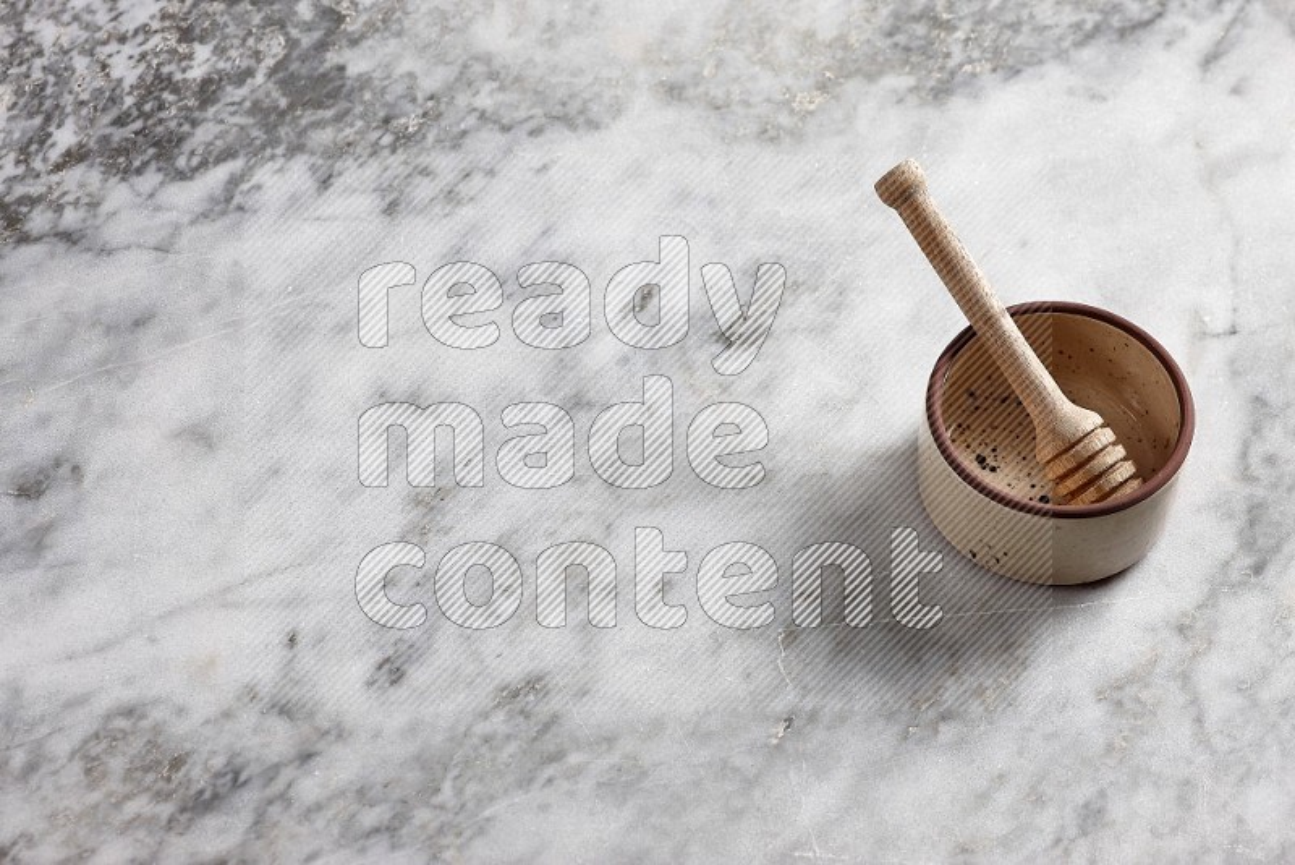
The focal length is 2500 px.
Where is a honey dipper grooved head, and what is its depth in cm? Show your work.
Pixel: (1091, 470)
Edges: (1049, 478), (1132, 460)
Size in pixels = sqrt((1132 - 1049)^2 + (478 - 460)^2) = 85 px
Physical size: about 2.7 cm
Distance from the camera = focal length * physical size / size in pixels = 2500 * 2.7 / 85 = 79.4 cm
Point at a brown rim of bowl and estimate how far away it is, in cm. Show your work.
Pixel: (1049, 507)
Edges: (926, 410), (1195, 420)
Size in pixels = sqrt((1195 - 926)^2 + (420 - 410)^2) = 269 px
Physical size: about 8.6 cm
Distance from the camera = focal length * physical size / size in pixels = 2500 * 8.6 / 269 = 79.9 cm
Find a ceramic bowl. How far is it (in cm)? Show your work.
Pixel: (1002, 447)
Edges: (954, 545), (1158, 344)
Size in pixels = sqrt((1158 - 954)^2 + (545 - 344)^2) = 286 px
Physical size: about 9.4 cm
Distance from the camera = focal length * physical size / size in pixels = 2500 * 9.4 / 286 = 82.2 cm
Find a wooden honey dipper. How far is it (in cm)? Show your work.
Pixel: (1035, 386)
Edges: (892, 169), (1109, 496)
Size in pixels = sqrt((1109 - 892)^2 + (496 - 169)^2) = 392 px
Physical size: about 12.5 cm
Distance from the camera = focal length * physical size / size in pixels = 2500 * 12.5 / 392 = 79.7 cm
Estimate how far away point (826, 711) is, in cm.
82.5
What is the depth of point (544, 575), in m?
0.85
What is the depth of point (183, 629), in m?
0.85
